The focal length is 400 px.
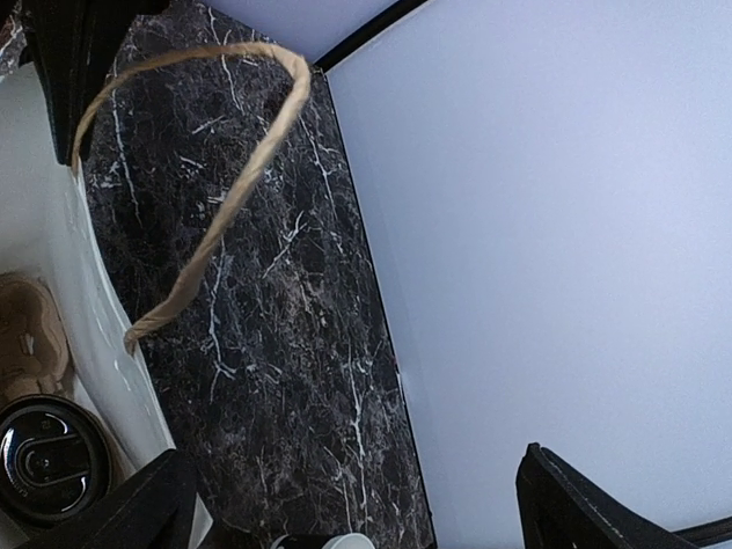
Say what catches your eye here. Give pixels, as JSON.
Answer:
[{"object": "coffee", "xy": [48, 460]}]

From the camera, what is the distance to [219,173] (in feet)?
1.78

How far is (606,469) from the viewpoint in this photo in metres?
0.51

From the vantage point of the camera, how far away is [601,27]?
557mm

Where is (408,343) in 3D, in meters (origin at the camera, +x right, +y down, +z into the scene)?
(0.082, 0.134, 0.761)

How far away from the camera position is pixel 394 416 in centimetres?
67.6

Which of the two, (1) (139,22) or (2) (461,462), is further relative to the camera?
(2) (461,462)

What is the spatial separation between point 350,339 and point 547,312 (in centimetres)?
33.3

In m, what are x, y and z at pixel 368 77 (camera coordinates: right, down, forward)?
(0.009, -0.476, 0.879)

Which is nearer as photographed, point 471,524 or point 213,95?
point 213,95

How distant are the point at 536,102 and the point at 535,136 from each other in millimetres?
69

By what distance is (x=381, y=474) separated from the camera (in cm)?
59.7

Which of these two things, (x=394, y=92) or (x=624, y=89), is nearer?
(x=624, y=89)

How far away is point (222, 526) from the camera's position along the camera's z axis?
1.189 feet

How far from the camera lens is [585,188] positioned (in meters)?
0.58

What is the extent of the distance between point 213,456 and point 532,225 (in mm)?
592

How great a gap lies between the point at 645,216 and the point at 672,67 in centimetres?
28.1

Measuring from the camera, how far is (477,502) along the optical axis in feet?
2.09
